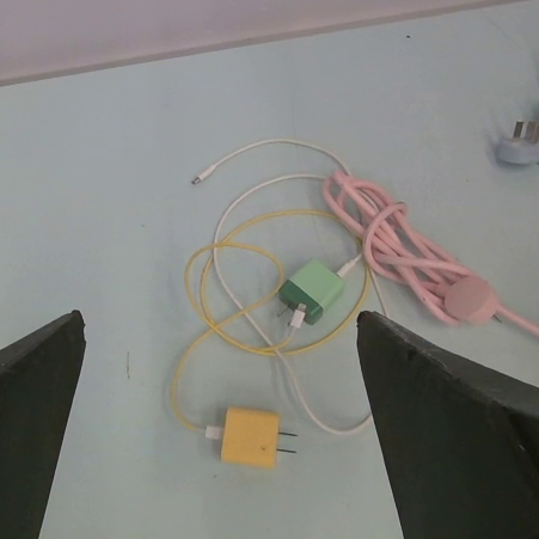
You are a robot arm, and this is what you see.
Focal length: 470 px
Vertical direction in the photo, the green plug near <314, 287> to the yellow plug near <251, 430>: down.
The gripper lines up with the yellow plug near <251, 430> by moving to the right.
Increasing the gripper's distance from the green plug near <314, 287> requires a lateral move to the left.
